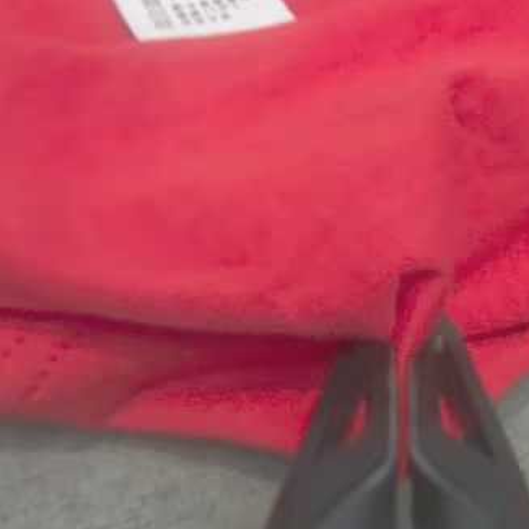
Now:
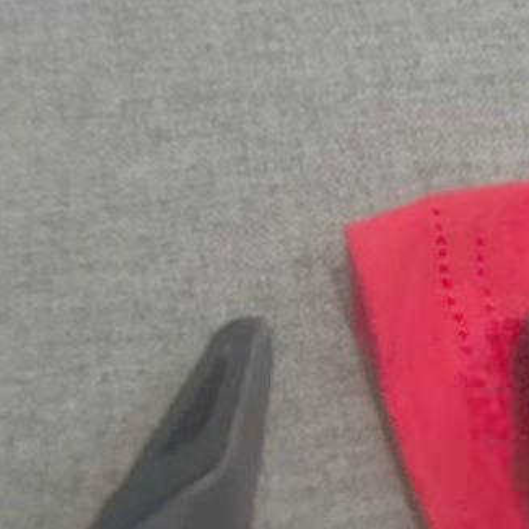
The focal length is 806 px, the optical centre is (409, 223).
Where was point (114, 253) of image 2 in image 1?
out of view
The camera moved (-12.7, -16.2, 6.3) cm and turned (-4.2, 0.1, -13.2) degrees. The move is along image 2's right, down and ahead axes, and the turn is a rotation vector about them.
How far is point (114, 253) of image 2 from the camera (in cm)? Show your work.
In image 1: out of view, so can't triangulate
Depth by eye ≈ 10.5 cm
